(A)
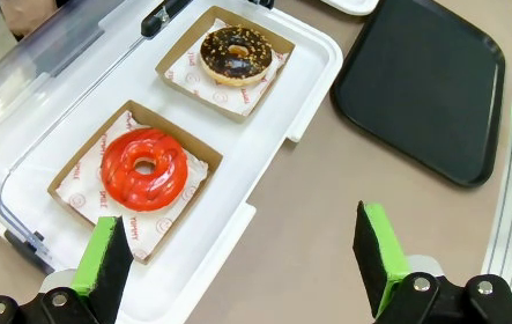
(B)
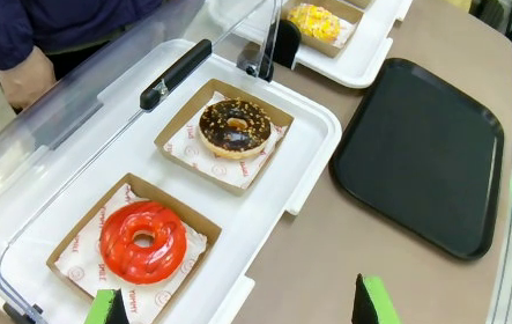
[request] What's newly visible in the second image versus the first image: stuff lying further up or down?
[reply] Up
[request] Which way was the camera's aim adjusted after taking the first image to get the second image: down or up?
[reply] Up
